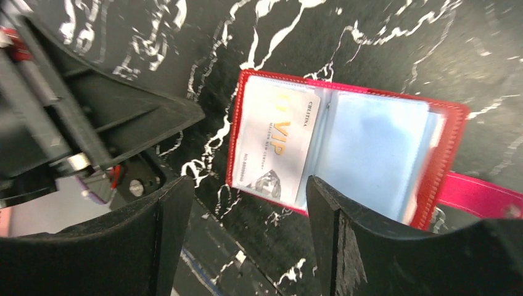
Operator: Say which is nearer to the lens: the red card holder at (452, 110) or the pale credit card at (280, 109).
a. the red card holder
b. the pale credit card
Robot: a
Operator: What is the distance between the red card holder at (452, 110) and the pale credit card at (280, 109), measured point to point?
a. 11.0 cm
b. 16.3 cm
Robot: a
